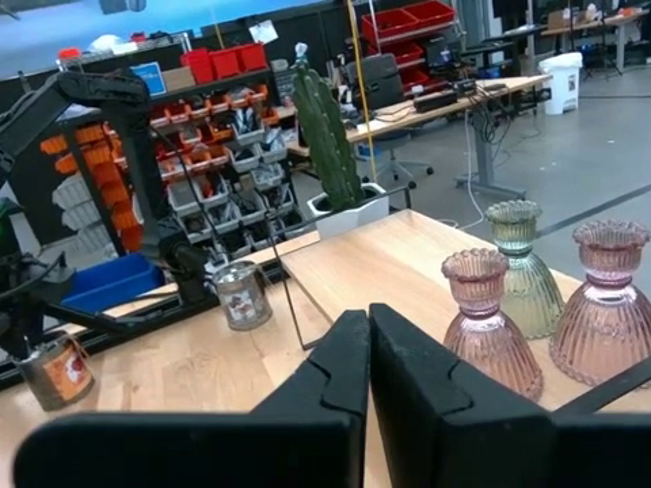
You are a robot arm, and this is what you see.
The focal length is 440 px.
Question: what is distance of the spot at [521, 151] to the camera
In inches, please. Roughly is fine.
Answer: 149 inches.

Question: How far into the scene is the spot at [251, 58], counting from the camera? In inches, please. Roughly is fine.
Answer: 88 inches.

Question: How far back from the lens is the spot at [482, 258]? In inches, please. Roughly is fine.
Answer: 10 inches.

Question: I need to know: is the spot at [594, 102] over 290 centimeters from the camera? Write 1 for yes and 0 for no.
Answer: 1

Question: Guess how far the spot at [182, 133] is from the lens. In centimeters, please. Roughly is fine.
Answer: 224 centimeters.

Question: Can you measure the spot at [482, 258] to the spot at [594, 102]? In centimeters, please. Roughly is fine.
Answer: 527 centimeters.

